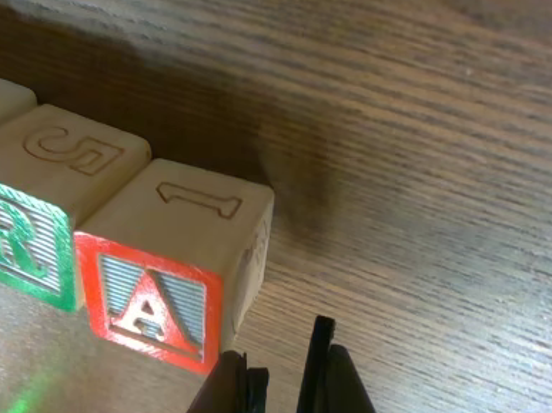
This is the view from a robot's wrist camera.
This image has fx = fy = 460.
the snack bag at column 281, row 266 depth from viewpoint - Not in view
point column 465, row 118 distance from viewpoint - 8.2 cm
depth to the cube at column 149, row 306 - 8.9 cm
